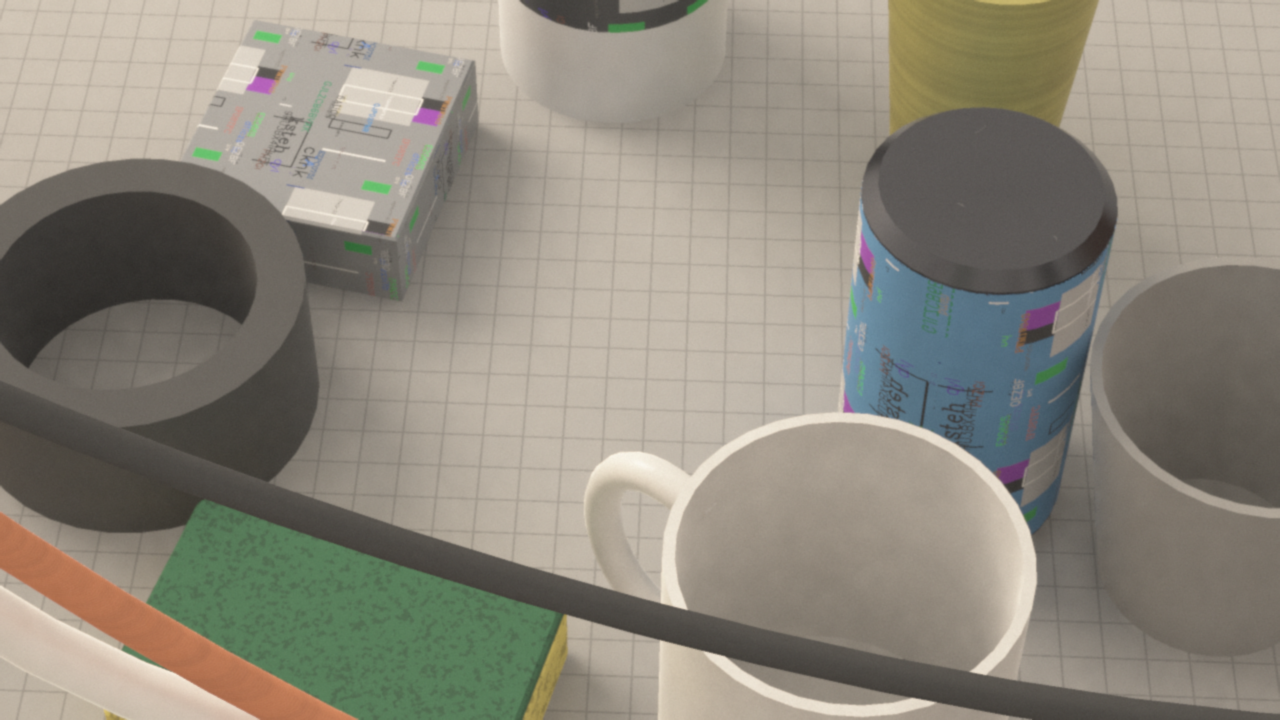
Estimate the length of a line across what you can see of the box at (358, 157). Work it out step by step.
Actual size ≈ 7.9 cm
Edge pixels: (213, 96), (446, 195)
Size in pixels = √((446 − 213)² + (195 − 96)²) = 253 px
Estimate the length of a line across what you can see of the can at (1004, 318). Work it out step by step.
Actual size ≈ 6.4 cm
Edge pixels: (851, 286), (1091, 337)
Size in pixels = √((1091 − 851)² + (337 − 286)²) = 245 px
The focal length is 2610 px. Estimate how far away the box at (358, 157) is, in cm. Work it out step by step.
Distance from the camera = focal length × actual size ÷ size in pixels = 2610 × 7.9 ÷ 253 = 81.5 cm
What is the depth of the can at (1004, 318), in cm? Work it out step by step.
Distance from the camera = focal length × actual size ÷ size in pixels = 2610 × 6.4 ÷ 245 = 68.2 cm
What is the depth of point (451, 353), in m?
0.792
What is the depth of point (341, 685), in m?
0.680
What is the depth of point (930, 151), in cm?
67.8
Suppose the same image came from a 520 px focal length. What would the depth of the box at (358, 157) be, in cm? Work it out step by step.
Distance from the camera = focal length × actual size ÷ size in pixels = 520 × 7.9 ÷ 253 = 16.2 cm
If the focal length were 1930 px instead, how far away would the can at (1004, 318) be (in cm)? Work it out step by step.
Distance from the camera = focal length × actual size ÷ size in pixels = 1930 × 6.4 ÷ 245 = 50.4 cm
